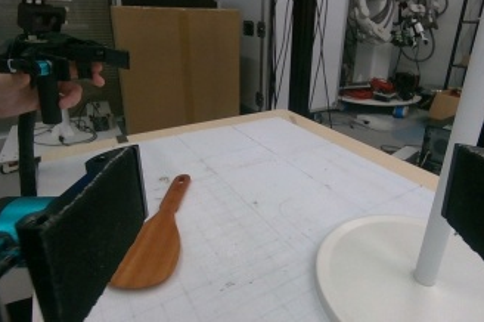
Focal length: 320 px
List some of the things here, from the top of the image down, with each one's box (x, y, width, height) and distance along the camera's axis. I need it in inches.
1. brown cardboard panel: [111, 6, 128, 128], 81.4 in
2. brown cardboard panel: [429, 90, 31, 30], 101.9 in
3. wooden spatula: [109, 174, 81, 116], 13.2 in

